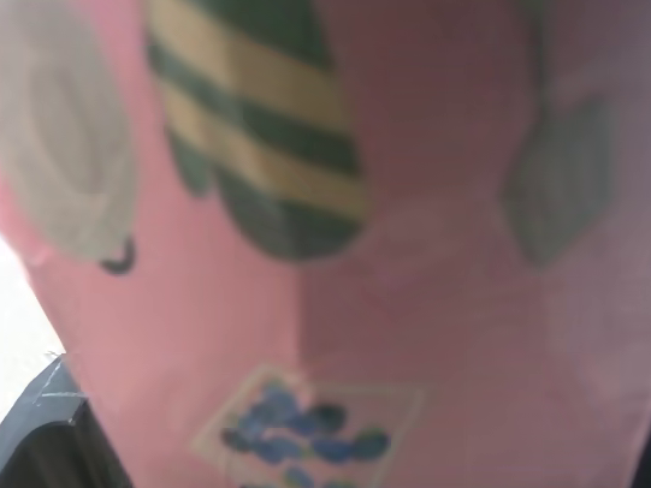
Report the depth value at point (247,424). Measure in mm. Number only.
60

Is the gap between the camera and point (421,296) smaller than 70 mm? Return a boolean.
True

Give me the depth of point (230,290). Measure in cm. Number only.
5.3

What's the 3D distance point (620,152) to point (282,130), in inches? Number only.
1.3

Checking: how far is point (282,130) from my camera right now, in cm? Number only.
4.6

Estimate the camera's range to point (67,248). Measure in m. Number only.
0.053

